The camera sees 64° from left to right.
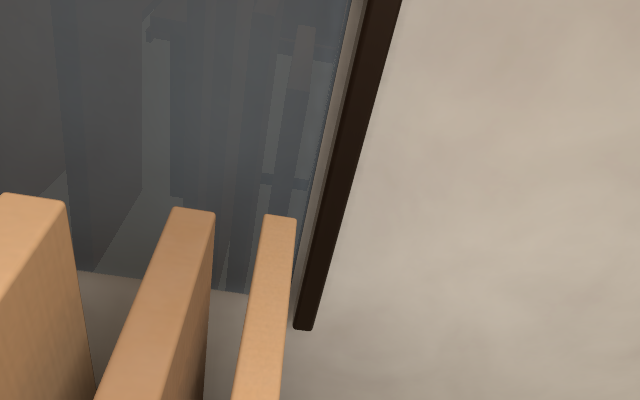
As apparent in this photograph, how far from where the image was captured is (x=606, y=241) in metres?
1.133

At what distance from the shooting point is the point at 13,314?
346mm

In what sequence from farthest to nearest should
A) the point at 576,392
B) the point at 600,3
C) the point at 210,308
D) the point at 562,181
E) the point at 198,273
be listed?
1. the point at 576,392
2. the point at 210,308
3. the point at 562,181
4. the point at 600,3
5. the point at 198,273

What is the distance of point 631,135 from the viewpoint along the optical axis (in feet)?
3.171

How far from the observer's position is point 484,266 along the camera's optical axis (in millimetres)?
1191

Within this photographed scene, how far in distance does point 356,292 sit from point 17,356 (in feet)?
3.132

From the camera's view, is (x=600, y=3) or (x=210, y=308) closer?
(x=600, y=3)

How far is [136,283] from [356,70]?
804 millimetres

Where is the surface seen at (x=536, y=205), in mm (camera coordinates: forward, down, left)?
(1076, 12, -459)

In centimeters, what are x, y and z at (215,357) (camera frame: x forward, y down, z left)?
(144.2, 44.7, 29.7)

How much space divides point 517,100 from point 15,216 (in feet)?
2.717

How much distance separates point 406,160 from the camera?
3.332ft

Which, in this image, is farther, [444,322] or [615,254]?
[444,322]

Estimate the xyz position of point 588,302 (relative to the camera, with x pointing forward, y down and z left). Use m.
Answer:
(1.257, 0.254, -0.664)

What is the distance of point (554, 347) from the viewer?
1371mm

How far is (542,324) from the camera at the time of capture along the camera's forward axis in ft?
4.310

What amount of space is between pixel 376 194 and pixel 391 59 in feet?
0.973

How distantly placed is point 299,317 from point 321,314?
0.512 feet

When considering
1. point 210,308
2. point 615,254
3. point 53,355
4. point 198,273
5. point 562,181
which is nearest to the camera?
point 53,355

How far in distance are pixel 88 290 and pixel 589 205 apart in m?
1.192

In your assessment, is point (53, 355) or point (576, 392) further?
point (576, 392)

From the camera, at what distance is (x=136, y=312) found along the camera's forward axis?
452 millimetres

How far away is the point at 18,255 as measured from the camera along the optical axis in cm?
35.2
